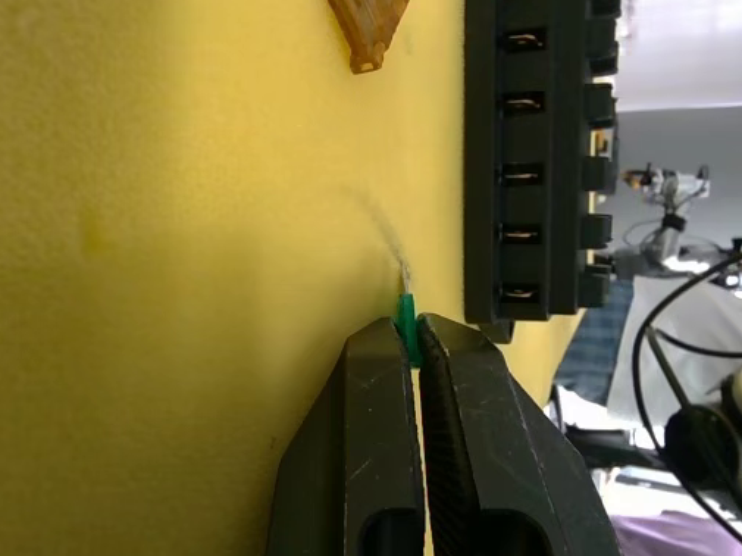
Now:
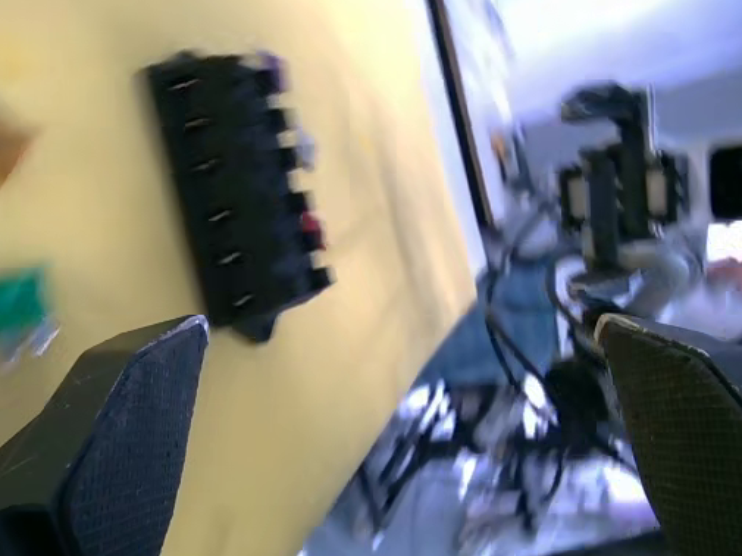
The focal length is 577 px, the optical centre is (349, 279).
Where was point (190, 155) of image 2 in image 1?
[505, 75]
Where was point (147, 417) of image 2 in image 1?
on the gripper
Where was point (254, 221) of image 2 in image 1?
[562, 184]
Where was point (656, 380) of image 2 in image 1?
on the gripper
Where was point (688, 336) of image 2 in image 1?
on the gripper
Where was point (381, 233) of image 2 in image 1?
hidden
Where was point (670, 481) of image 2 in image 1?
on the gripper
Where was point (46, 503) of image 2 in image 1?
on the gripper
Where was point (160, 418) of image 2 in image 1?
on the gripper
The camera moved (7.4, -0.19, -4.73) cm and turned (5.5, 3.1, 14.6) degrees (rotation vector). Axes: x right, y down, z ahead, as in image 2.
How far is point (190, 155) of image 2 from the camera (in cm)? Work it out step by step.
Match in image 1: (505, 75)
Lens distortion: small
Without the rotation = (505, 75) rotated by (-5.5, -3.1, -14.6) degrees = (421, 110)
Parallax in x = 421 − 190 = 231 px
Pixels from centre = 421 − 349 = 72 px
Depth = (focal length × move right − pixels from centre × move ahead) / parallax = (577 × 7.4 − 72 × (-4.73)) / 231 = (4269.8 − (-340.56)) / 231 = 4610.36 / 231 = 20.0 cm
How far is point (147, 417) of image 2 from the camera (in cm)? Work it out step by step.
Match in image 1: it moves with the camera, so can't triangulate
Depth ≈ 7.6 cm
